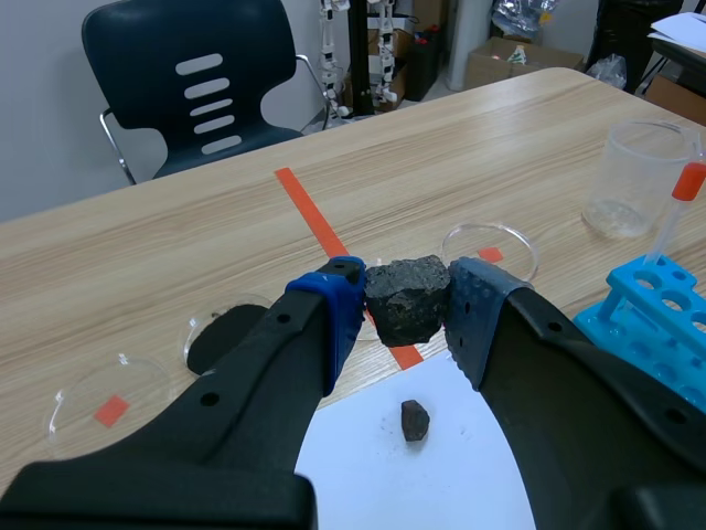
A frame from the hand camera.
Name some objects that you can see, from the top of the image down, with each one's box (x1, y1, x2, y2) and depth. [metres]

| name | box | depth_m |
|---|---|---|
| dark blue chair | [82, 0, 321, 184] | 1.010 |
| black trash bag | [586, 0, 683, 94] | 1.950 |
| cardboard box | [367, 29, 413, 59] | 2.266 |
| cardboard box | [464, 38, 584, 89] | 2.263 |
| cardboard box | [343, 64, 408, 113] | 2.322 |
| clear plastic cup | [582, 121, 700, 236] | 0.379 |
| test tube with red cap | [644, 162, 706, 266] | 0.263 |
| clear petri dish | [441, 224, 538, 282] | 0.436 |
| blue test tube rack | [574, 256, 706, 413] | 0.289 |
| clear petri dish | [179, 293, 272, 363] | 0.395 |
| white paper | [297, 352, 535, 530] | 0.292 |
| clear petri dish | [46, 354, 175, 459] | 0.337 |

